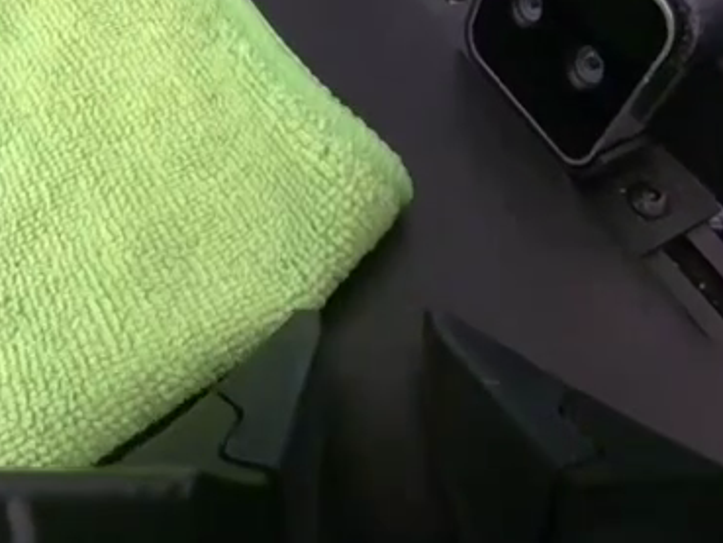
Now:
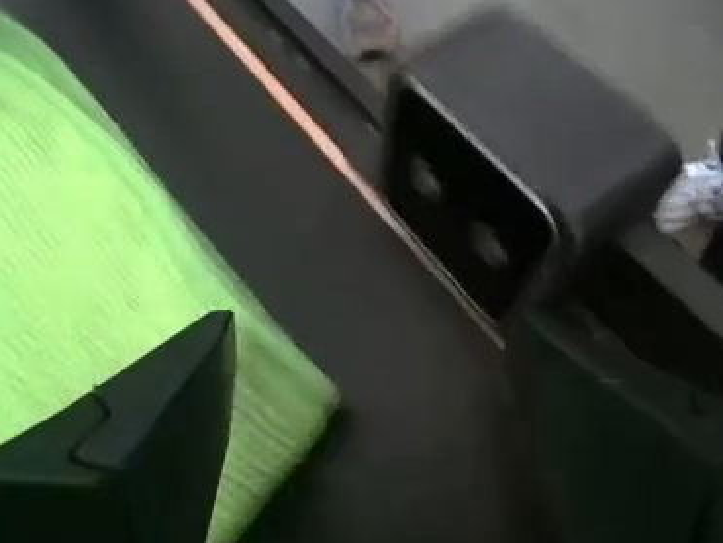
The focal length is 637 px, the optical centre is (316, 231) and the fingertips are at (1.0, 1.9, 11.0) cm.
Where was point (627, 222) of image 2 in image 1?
out of view
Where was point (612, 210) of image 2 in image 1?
out of view
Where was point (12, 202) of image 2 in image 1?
out of view
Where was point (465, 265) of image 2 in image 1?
[550, 100]
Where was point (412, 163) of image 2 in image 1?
out of view
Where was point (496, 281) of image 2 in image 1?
[583, 109]
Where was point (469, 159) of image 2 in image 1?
out of view
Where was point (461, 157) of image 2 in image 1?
out of view
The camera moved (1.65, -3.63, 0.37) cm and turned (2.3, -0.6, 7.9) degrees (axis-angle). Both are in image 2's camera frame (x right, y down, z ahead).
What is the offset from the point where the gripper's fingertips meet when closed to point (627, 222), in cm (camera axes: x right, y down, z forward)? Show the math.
In image 1: out of view, so can't triangulate
Depth ≈ 9.8 cm
Right of the camera = (x − centre x) × depth / focal length = (627 − 316) × 9.8 / 637 = 4.8 cm
Down from the camera = (y − centre y) × depth / focal length = (222 − 231) × 9.8 / 637 = -0.1 cm
Offset = (right, down, depth) − fingertips = (4.8, -0.1, 9.8) − (1.0, 1.9, 11.0) = (3.8, -2.0, -1.2) cm
Between the fingers? no
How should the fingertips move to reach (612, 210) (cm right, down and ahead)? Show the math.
In image 1: out of view, so can't triangulate
Depth ≈ 9.4 cm
Right of the camera = (x − centre x) × depth / focal length = (612 − 316) × 9.4 / 637 = 4.4 cm
Down from the camera = (y − centre y) × depth / focal length = (210 − 231) × 9.4 / 637 = -0.3 cm
Offset = (right, down, depth) − fingertips = (4.4, -0.3, 9.4) − (1.0, 1.9, 11.0) = (3.4, -2.2, -1.6) cm
Between the fingers? no
